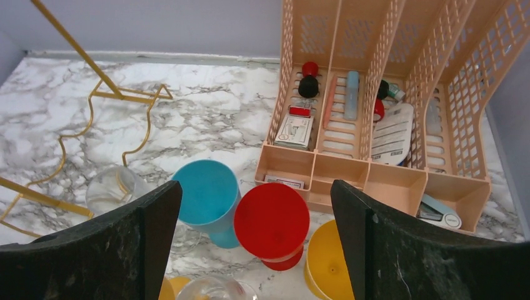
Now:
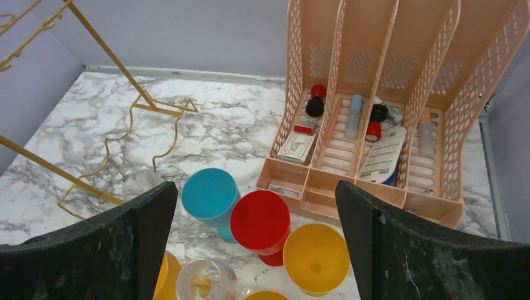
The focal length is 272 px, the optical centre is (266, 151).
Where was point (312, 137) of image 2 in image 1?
[310, 119]
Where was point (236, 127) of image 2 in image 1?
[220, 114]
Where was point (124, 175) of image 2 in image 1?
[87, 178]
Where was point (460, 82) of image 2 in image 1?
[467, 51]
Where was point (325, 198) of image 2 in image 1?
hidden
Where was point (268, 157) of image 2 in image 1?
[265, 144]
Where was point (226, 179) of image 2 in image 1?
[222, 172]
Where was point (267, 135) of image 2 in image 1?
[256, 121]
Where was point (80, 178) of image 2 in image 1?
[29, 185]
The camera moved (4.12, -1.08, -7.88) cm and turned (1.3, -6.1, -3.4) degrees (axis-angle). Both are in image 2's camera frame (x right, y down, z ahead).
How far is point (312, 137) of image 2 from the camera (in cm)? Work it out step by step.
In image 1: (310, 119)
Lens distortion: small
With the camera's turn undone = (310, 119) rotated by (-1.3, 6.1, 3.4) degrees = (342, 128)
Parallax in x = 342 − 312 = 30 px
Pixels from centre = 342 − 266 = 76 px
Depth = (focal length × move right − pixels from centre × move ahead) / parallax = (272 × 4.12 − 76 × (-7.88)) / 30 = (1120.64 − (-598.88)) / 30 = 1719.52 / 30 = 57.3 cm
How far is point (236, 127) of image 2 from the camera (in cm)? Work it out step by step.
In image 1: (220, 114)
Lens distortion: small
With the camera's turn undone = (220, 114) rotated by (-1.3, 6.1, 3.4) degrees = (251, 119)
Parallax in x = 251 − 236 = 15 px
Pixels from centre = 251 − 266 = -15 px
Depth = (focal length × move right − pixels from centre × move ahead) / parallax = (272 × 4.12 − (-15) × (-7.88)) / 15 = (1120.64 − 118.2) / 15 = 1002.44 / 15 = 66.8 cm
